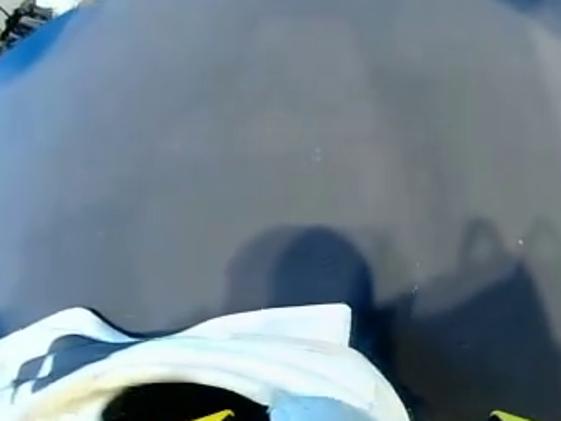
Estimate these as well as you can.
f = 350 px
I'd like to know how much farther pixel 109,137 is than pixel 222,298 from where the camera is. 4.1 centimeters more distance.
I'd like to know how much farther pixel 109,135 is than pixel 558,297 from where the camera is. 7.3 centimeters more distance.
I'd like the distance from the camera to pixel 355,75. It's about 19.5 centimeters away.
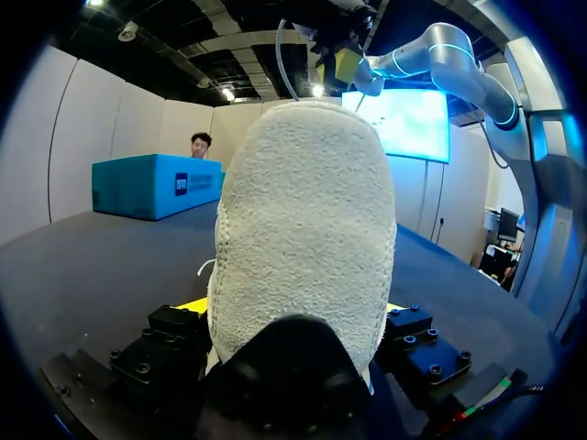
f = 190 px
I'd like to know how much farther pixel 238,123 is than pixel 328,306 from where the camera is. 233.9 centimeters more distance.
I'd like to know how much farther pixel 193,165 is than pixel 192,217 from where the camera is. 7.3 centimeters more distance.
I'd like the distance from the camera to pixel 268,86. It's about 389.0 centimeters away.
